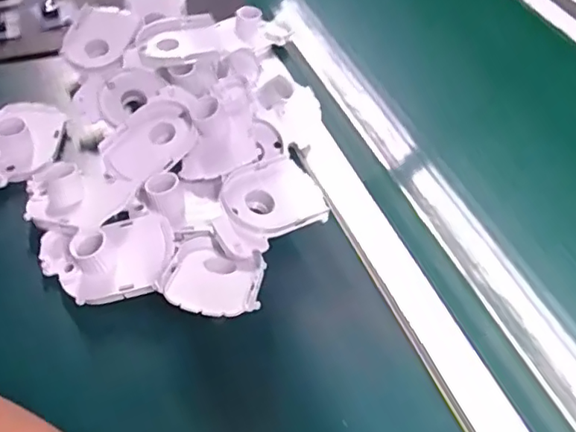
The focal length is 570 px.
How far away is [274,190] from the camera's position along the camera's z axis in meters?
0.457

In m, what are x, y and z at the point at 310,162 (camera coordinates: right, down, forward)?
(0.022, -0.053, 0.559)

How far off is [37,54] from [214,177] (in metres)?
0.268

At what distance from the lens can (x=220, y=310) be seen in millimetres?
369

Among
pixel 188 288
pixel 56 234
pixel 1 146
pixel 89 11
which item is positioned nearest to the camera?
pixel 188 288

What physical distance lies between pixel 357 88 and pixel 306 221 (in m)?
0.241

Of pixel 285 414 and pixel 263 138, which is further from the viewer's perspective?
pixel 263 138

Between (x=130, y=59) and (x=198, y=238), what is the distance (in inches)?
8.13

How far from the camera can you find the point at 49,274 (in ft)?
1.369

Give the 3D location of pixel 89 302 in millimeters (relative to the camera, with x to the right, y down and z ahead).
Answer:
(-142, 61, 401)

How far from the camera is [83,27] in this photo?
0.568m

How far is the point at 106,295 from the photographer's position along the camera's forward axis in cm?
40.0

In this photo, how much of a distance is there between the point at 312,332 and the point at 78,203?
20.5cm

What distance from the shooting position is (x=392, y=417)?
1.269 feet

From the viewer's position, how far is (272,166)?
0.471 meters

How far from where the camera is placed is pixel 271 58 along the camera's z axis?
617 millimetres

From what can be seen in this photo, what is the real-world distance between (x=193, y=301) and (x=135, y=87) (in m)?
0.246

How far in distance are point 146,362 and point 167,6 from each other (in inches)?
15.84

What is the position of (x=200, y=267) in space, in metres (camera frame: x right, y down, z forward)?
(-0.063, 0.038, 0.411)

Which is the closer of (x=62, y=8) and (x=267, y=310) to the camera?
(x=267, y=310)

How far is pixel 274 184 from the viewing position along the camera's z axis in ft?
1.513

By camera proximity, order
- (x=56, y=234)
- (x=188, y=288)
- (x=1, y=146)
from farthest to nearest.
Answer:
1. (x=1, y=146)
2. (x=56, y=234)
3. (x=188, y=288)

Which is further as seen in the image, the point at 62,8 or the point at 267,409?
the point at 62,8
